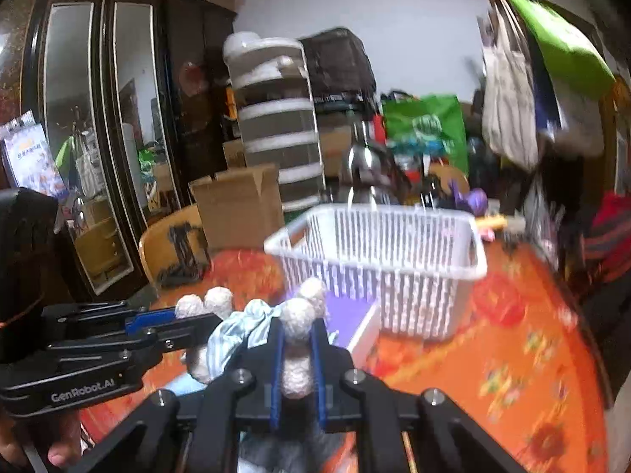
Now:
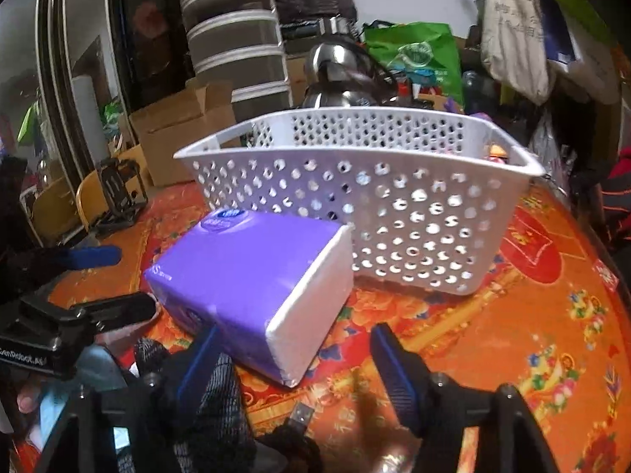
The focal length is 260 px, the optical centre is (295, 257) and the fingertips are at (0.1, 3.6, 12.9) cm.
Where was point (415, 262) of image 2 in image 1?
[414, 323]
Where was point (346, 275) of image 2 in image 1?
[375, 332]
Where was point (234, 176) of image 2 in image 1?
[310, 269]
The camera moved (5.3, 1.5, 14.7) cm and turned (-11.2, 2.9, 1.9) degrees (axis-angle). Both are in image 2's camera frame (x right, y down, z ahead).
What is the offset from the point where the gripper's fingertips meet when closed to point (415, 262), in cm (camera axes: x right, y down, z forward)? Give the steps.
Same point in image 1: (414, 323)
Lens distortion: too large to triangulate
Depth by eye ≈ 18.0 cm
Right of the camera ≈ 9.0 cm
Down from the camera ≈ 0.4 cm
Offset = (right, down, depth) − fingertips = (9.0, 0.4, 18.0) − (0.1, 3.6, 12.9) = (8.9, -3.2, 5.1) cm
Would closing now pinch that exact spot? no
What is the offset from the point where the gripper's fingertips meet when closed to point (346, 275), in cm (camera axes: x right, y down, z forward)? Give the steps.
Same point in image 1: (375, 332)
Lens distortion: too large to triangulate
Depth by eye ≈ 18.6 cm
Right of the camera = (x − centre x) × depth ÷ focal length = (346 − 295) × 18.6 ÷ 260 = 3.6 cm
Down from the camera = (y − centre y) × depth ÷ focal length = (275 − 257) × 18.6 ÷ 260 = 1.3 cm
Offset = (right, down, depth) − fingertips = (3.6, 1.3, 18.6) − (0.1, 3.6, 12.9) = (3.5, -2.3, 5.7) cm
Would closing now pinch that exact spot? no
